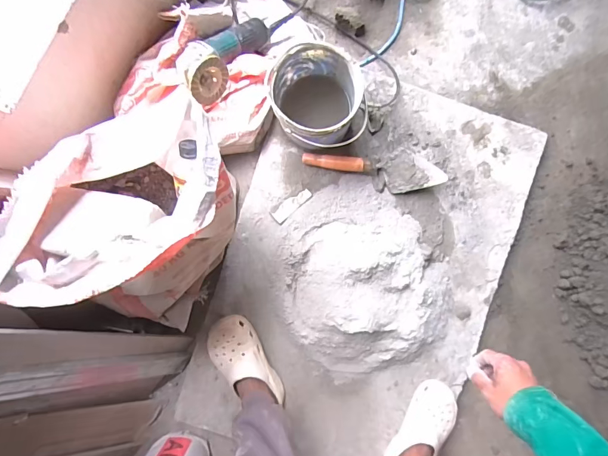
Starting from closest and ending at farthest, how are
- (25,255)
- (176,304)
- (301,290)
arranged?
(25,255)
(176,304)
(301,290)

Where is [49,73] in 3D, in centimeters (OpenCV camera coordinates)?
(-41.8, -25.6, 64.2)

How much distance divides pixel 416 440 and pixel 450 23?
1000mm

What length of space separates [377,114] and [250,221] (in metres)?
0.392

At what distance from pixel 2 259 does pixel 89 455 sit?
543mm

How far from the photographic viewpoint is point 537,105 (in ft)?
2.935

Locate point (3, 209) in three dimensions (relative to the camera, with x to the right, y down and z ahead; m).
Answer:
(-0.386, -0.024, 0.504)

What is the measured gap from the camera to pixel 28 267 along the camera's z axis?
51.2 centimetres

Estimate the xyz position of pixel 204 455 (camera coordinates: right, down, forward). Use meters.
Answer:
(-0.229, 0.527, 0.880)

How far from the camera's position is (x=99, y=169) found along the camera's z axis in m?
0.540

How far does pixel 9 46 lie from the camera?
0.643 m

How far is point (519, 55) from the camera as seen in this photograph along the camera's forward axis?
898 millimetres

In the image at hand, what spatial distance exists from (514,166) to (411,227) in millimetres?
298

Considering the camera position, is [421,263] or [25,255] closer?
[25,255]

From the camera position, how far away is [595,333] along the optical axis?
88.5 cm

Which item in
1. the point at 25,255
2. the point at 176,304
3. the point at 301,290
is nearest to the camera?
the point at 25,255

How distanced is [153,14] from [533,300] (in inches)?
43.03

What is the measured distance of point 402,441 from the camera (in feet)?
2.900

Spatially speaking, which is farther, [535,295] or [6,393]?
[535,295]

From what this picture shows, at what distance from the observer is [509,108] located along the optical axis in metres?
0.900

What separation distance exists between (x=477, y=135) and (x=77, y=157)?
0.817 meters

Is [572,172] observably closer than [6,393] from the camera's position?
No

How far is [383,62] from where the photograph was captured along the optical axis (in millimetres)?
898
